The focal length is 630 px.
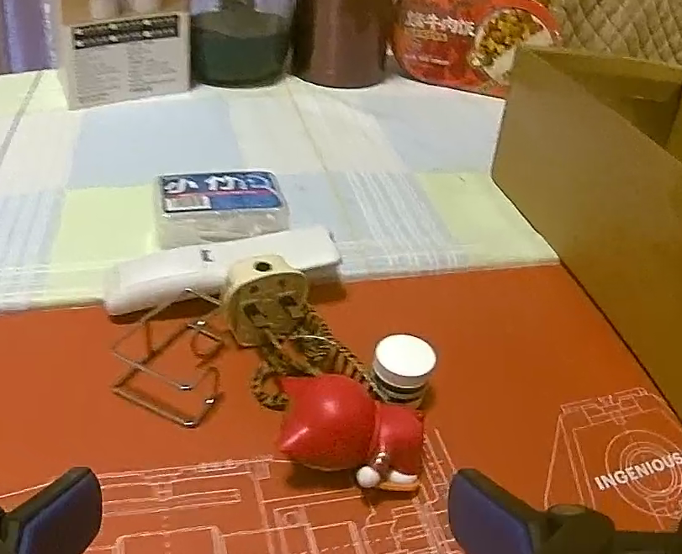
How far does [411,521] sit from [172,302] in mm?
197

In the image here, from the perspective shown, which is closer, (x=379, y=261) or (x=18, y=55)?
(x=379, y=261)

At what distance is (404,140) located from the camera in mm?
591

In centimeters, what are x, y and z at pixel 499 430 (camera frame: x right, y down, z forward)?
(8.7, 8.1, 32.6)

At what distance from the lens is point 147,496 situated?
269 millimetres

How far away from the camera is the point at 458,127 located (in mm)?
633

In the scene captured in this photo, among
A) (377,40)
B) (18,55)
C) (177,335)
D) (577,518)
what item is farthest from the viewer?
(18,55)

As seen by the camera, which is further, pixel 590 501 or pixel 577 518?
pixel 590 501

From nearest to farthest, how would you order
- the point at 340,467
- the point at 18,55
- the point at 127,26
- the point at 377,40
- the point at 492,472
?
the point at 340,467 < the point at 492,472 < the point at 127,26 < the point at 377,40 < the point at 18,55

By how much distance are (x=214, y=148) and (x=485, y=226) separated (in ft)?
0.800

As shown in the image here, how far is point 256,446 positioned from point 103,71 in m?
0.446

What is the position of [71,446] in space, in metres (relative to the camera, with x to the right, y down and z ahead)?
(-0.133, 0.084, 0.285)

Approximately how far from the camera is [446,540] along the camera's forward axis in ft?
0.881

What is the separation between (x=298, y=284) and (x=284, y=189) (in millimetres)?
169

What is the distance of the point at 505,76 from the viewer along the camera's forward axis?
0.706m

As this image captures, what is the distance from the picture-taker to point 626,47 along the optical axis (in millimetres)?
811

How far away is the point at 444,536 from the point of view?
0.270 metres

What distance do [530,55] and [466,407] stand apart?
11.29 inches

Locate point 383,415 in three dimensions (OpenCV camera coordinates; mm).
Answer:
(20, 63, 283)

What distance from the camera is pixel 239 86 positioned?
0.658 metres

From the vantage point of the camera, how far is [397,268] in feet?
1.401

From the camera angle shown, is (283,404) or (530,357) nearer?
(283,404)

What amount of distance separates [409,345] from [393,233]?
0.505ft
